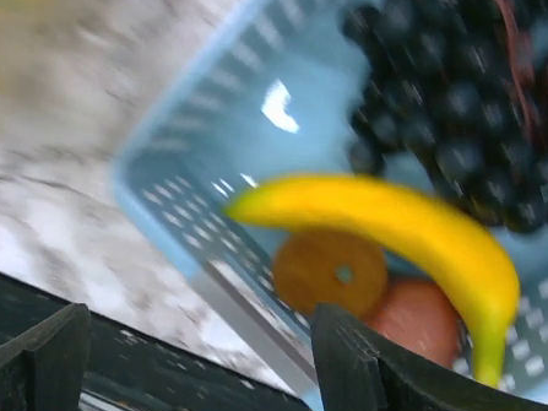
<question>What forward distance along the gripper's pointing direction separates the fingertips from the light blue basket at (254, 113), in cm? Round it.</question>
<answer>I'd say 16cm.</answer>
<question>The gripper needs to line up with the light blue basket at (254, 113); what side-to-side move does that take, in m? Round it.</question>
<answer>Roughly 0.03m right for the light blue basket at (254, 113).</answer>
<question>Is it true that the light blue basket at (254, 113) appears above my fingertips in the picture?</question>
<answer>Yes.</answer>
